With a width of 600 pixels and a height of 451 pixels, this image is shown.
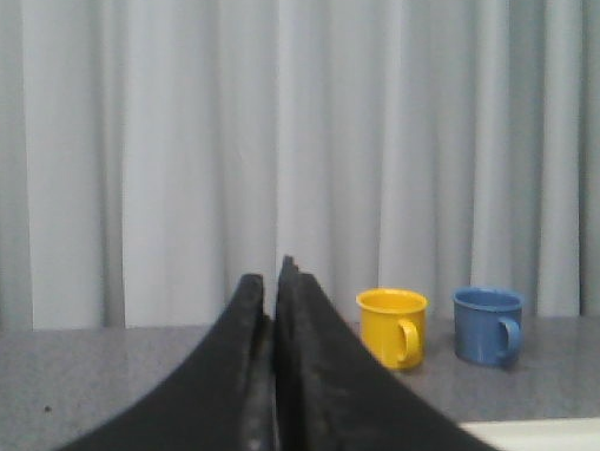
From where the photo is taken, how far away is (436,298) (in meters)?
0.802

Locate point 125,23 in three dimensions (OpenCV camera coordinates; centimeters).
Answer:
(-22.2, -25.7, 71.6)

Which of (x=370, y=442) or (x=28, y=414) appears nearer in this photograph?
(x=370, y=442)

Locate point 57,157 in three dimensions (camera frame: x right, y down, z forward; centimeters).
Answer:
(-31.0, -8.6, 72.8)

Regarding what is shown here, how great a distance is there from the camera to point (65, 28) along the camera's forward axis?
2.313 ft

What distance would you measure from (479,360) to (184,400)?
0.632 metres

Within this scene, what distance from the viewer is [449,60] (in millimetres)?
755

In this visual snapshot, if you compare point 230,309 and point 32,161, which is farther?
point 32,161

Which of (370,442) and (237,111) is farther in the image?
(237,111)

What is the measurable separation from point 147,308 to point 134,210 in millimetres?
132

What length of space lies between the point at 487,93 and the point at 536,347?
1.033ft

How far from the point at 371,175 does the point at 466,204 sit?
0.132 m

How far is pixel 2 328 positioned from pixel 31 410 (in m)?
0.269

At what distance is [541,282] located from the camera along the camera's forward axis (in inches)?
31.61

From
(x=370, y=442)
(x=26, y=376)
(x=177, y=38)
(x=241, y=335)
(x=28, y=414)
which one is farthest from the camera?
(x=177, y=38)

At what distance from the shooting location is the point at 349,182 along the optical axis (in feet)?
2.534

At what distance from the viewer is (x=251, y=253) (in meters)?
0.781

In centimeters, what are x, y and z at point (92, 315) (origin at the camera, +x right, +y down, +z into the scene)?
(-27.5, 11.9, 77.3)

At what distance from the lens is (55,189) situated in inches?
28.88

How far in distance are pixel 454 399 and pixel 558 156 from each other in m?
0.368

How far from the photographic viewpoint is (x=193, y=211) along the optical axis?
0.749 m

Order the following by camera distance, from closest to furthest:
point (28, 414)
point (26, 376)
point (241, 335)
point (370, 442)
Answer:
point (370, 442)
point (241, 335)
point (28, 414)
point (26, 376)

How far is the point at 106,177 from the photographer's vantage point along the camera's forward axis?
762 millimetres
